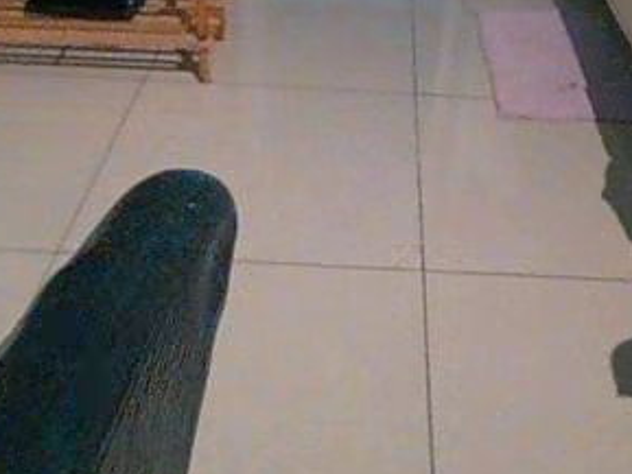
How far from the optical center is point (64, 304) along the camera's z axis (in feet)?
0.245

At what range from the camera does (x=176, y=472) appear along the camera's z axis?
8.0 cm

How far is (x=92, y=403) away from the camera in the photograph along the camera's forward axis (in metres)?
0.064

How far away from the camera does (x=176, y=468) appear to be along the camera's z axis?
8.0 cm

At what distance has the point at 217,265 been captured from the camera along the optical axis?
0.099 meters

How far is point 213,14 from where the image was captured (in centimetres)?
173.3
